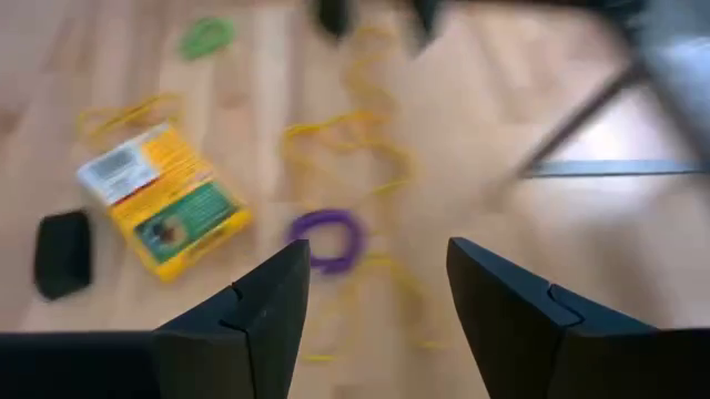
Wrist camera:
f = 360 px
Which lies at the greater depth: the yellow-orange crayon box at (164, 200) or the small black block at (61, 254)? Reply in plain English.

Of the two, the yellow-orange crayon box at (164, 200) and the small black block at (61, 254), the farther is the yellow-orange crayon box.

